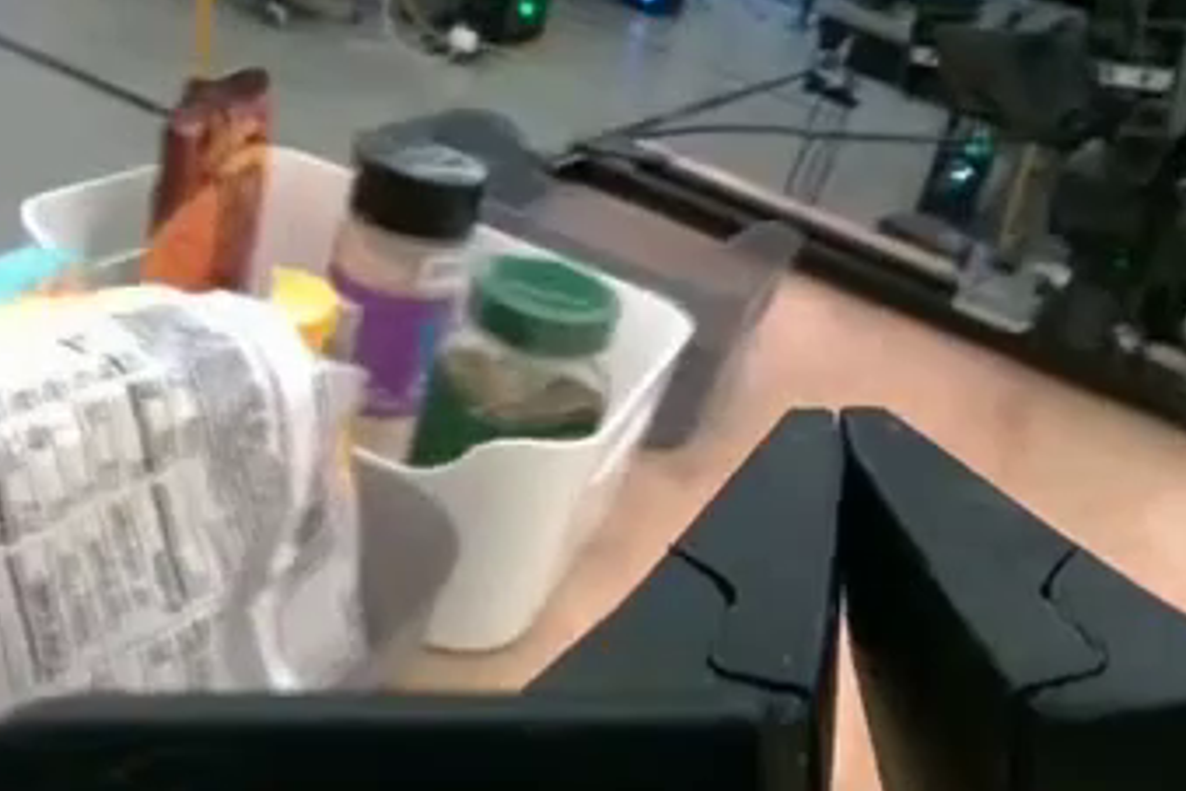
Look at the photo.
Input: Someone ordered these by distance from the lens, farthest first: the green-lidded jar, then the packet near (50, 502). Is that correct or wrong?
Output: Correct.
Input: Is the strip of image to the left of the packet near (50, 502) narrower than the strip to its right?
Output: Yes.
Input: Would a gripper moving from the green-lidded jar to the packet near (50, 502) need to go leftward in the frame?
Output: Yes.
